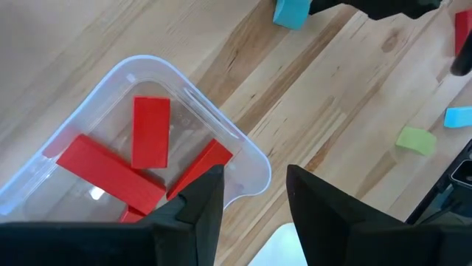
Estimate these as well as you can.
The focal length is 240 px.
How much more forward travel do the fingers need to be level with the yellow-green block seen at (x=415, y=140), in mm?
204 mm
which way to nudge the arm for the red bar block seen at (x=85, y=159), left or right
Left
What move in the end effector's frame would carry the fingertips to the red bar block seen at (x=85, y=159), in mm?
138 mm left, 31 mm down and 83 mm forward
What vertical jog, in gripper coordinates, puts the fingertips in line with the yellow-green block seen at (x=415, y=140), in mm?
61 mm down
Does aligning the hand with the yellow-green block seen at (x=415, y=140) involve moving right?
Yes
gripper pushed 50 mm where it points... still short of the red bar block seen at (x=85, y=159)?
Yes
